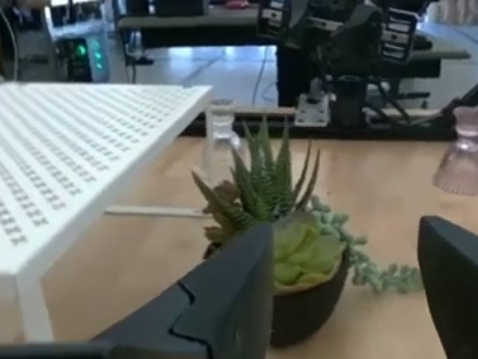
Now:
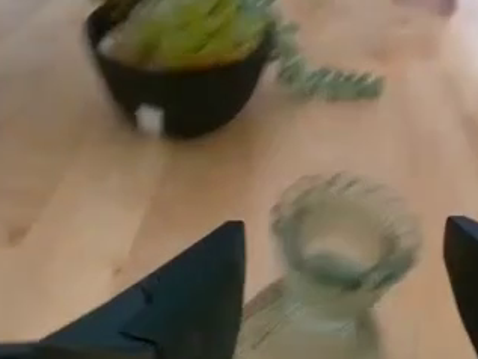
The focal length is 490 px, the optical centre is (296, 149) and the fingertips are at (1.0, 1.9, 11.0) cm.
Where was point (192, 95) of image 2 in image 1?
[291, 311]
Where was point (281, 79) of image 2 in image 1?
[356, 280]
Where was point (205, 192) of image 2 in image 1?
out of view
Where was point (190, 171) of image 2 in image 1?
out of view
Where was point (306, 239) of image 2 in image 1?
out of view
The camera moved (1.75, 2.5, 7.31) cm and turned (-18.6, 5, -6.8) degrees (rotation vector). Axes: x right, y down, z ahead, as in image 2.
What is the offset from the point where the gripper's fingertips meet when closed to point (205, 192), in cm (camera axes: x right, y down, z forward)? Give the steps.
In image 1: out of view, so can't triangulate
Estimated depth ≈ 25.5 cm
Right of the camera = (x - centre x) × depth / focal length = (205 - 296) × 25.5 / 490 = -4.7 cm
Down from the camera = (y - centre y) × depth / focal length = (192 - 149) × 25.5 / 490 = 2.2 cm
From the fingertips = (right, down, depth) - fingertips = (-4.7, 2.2, 25.5) - (1.0, 1.9, 11.0) = (-5.7, 0.3, 14.5) cm
Would closing now pinch that exact spot? no
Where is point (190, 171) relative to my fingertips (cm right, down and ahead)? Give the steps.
In image 1: out of view, so can't triangulate
Estimated depth ≈ 26.5 cm
Right of the camera = (x - centre x) × depth / focal length = (190 - 296) × 26.5 / 490 = -5.7 cm
Down from the camera = (y - centre y) × depth / focal length = (171 - 149) × 26.5 / 490 = 1.2 cm
From the fingertips = (right, down, depth) - fingertips = (-5.7, 1.2, 26.5) - (1.0, 1.9, 11.0) = (-6.7, -0.7, 15.5) cm
Would closing now pinch that exact spot? no
